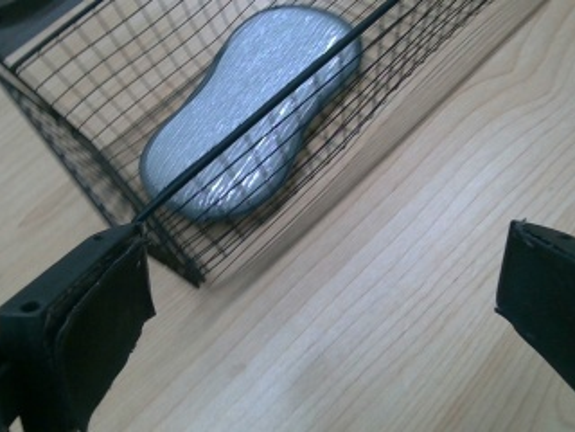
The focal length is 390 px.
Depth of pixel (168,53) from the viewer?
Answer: 30.5 cm.
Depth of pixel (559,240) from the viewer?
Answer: 8.0 cm.
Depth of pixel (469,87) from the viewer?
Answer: 23.7 cm.
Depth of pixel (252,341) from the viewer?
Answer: 20.0 cm.
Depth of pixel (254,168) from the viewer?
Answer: 22.2 cm.
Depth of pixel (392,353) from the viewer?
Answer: 18.5 cm.
